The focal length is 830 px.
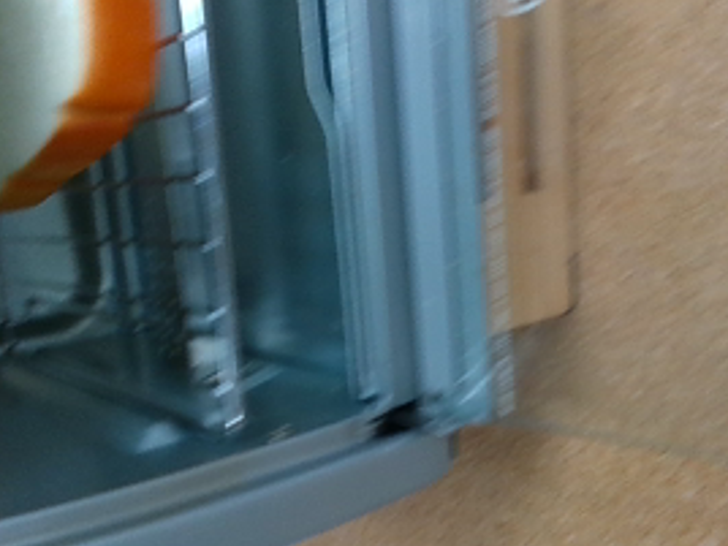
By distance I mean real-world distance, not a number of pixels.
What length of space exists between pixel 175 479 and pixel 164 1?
0.409 feet

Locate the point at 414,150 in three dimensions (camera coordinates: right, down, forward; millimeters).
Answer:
(15, -36, 244)

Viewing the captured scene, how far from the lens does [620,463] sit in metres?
0.292

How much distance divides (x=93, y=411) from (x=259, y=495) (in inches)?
3.44

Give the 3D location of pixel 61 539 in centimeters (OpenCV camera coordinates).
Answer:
(-7.2, 6.3, 20.1)

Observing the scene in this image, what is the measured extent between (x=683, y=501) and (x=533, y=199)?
0.110m

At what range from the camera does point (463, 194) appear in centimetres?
23.8

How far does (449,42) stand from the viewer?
0.233 meters

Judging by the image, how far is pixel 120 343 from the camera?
391 millimetres

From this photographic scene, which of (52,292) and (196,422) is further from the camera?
(52,292)

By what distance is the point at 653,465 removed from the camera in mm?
281

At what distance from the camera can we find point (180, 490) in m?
0.215

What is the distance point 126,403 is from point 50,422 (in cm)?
2.4

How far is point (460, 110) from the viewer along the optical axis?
0.235m

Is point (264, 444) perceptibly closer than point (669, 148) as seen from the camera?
Yes

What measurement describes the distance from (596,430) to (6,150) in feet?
0.731

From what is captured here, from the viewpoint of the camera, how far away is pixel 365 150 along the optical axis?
0.242 metres

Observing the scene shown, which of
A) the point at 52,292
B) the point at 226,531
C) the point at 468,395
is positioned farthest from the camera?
the point at 52,292

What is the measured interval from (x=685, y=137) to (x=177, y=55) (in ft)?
0.500

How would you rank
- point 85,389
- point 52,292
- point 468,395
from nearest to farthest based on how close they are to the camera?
point 468,395 < point 85,389 < point 52,292

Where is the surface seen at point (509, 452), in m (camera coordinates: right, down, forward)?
(0.058, 0.072, 0.334)

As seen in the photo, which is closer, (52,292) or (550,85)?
(550,85)

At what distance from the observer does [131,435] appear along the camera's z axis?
0.249m
